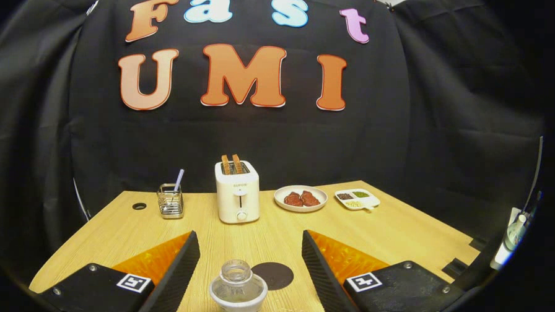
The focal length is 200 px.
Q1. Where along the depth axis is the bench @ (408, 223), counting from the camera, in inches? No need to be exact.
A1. About 19 in.

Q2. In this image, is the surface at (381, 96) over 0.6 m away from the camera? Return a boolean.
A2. True

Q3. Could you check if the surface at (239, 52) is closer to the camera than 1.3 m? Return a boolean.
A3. True

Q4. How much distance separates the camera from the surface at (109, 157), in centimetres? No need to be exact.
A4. It's roughly 66 cm from the lens.

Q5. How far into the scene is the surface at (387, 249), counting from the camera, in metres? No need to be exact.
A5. That's 0.39 m.

